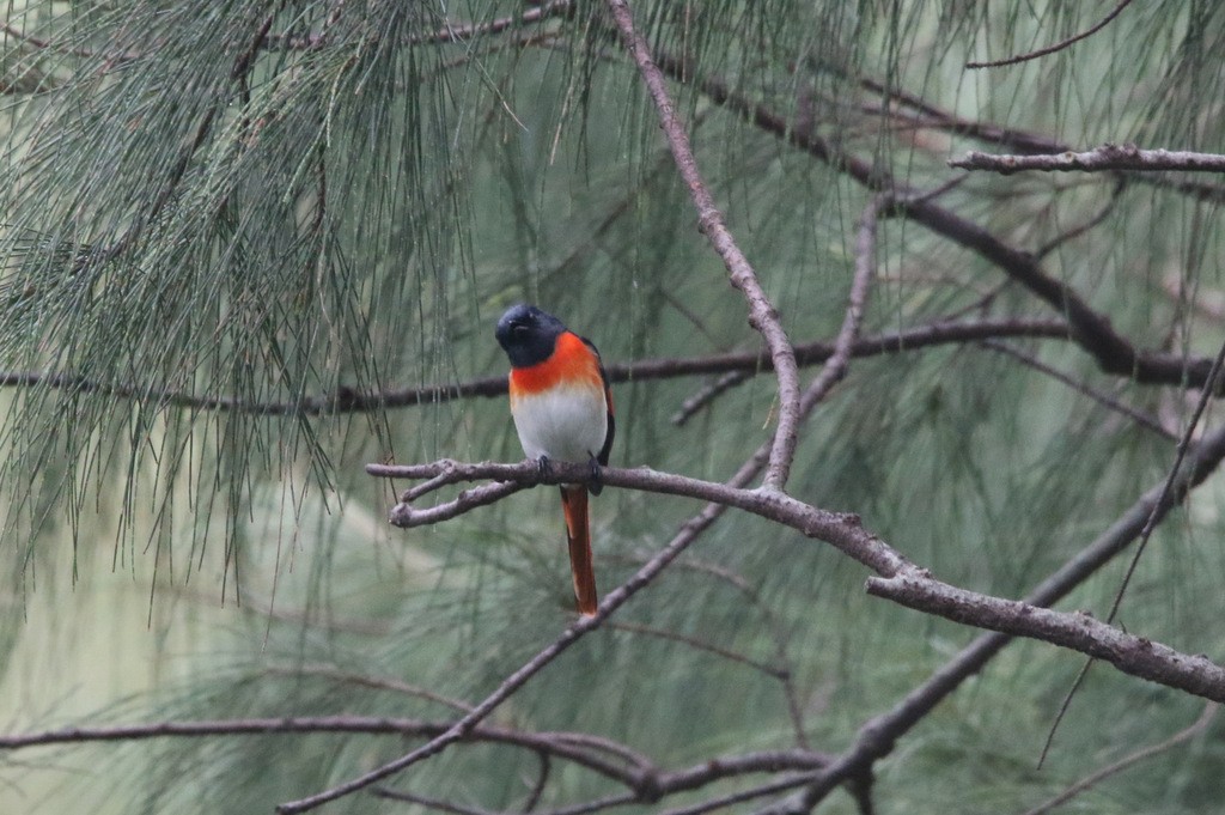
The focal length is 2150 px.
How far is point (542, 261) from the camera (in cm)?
104.0
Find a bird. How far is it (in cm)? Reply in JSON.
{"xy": [561, 418], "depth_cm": 103.0}
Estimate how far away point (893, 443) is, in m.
1.16
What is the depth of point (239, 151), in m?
0.73
